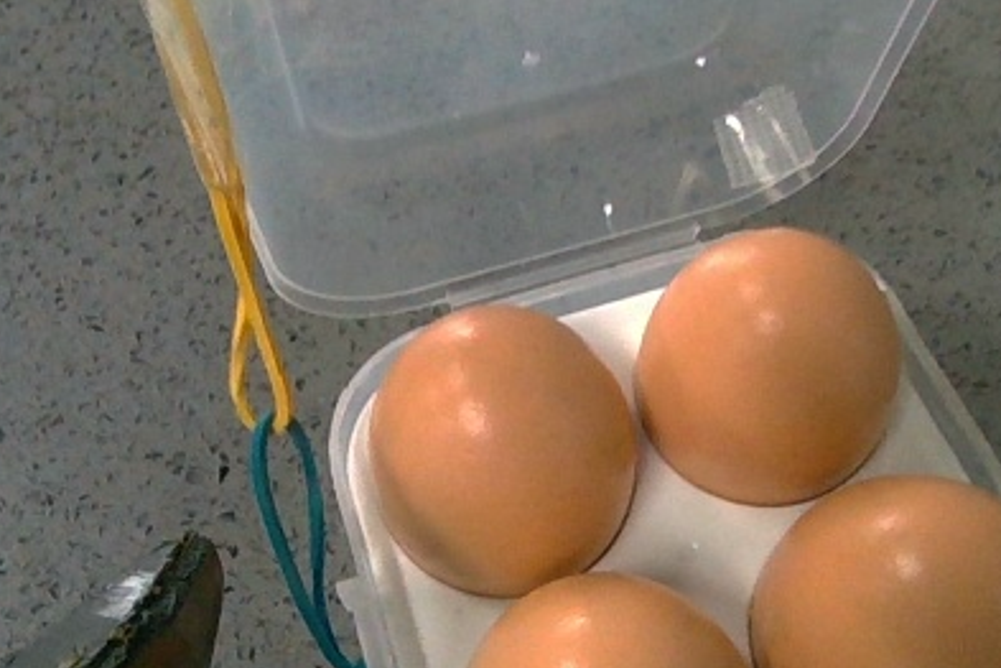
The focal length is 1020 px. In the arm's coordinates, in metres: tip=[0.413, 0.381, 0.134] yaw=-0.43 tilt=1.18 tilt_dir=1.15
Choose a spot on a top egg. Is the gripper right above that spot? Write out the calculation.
Top egg: pixel (505, 437)
Where the gripper would land: (596, 662)
Error right in the image ≈ -0.012 m
Error up in the image ≈ 0.032 m
Image right, in the arm's axes = (cos(yaw), sin(yaw)) = (cos(-0.43), sin(-0.43)) = (0.909, -0.417)
Image up, in the arm's axes = (-sin(yaw), cos(yaw)) = (0.417, 0.909)
Move = error right × image right + error up × image up = -0.012 × (0.909, -0.417) + 0.032 × (0.417, 0.909) = (0.002, 0.034) m
Goal = tip + move = (0.413, 0.381) + (0.002, 0.034) = (0.415, 0.415) m
Length of the move = √(0.002² + 0.034²) = 0.034 m
Lined up (within 0.02 m)? 0.034 ≥ 0.02, so no
